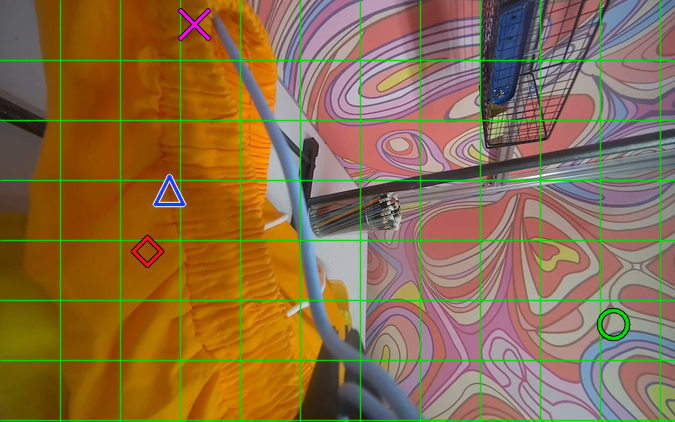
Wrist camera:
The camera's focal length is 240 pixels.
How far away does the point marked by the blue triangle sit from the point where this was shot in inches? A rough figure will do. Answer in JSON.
{"answer_in": 4}
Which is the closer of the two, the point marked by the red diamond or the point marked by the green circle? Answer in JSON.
{"answer": "point marked by the red diamond"}
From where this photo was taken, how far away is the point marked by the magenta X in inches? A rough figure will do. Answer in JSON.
{"answer_in": 4}
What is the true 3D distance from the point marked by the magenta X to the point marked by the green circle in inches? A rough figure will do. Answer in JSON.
{"answer_in": 35}
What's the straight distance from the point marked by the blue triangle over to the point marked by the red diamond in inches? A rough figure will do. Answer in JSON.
{"answer_in": 1}
